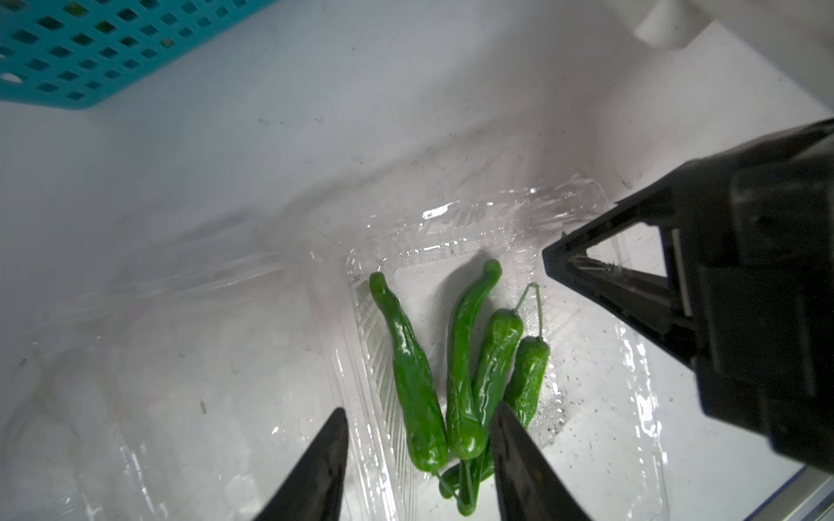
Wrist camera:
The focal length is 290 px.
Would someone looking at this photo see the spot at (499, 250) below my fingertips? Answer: No.
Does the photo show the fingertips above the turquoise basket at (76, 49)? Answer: No.
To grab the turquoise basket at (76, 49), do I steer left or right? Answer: Left.
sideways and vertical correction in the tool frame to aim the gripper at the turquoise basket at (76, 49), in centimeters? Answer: 15.1 centimeters left, 10.6 centimeters up.
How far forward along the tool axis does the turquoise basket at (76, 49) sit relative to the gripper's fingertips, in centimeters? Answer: Roughly 9.2 centimeters.
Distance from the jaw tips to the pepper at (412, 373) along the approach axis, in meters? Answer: Roughly 0.049 meters.
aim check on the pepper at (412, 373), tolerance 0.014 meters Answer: No.
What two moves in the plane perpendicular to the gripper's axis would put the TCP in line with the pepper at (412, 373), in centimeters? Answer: 0.1 centimeters left, 3.4 centimeters down.
